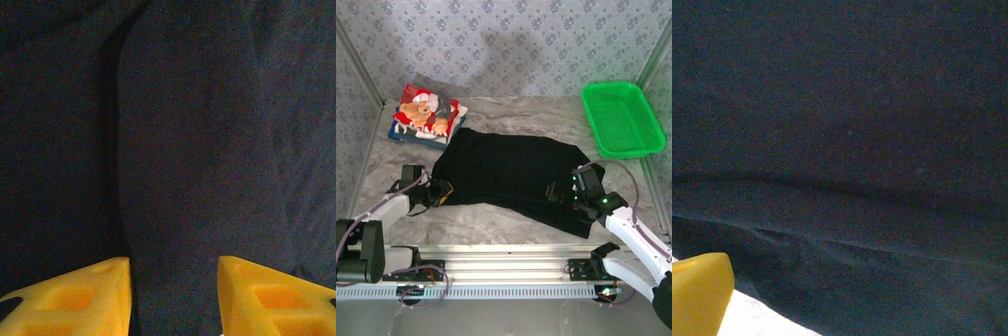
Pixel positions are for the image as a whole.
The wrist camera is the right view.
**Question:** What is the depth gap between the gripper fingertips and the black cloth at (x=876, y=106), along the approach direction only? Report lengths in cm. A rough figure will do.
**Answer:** 11 centimetres

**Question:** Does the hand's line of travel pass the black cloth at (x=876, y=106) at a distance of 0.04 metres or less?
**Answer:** yes

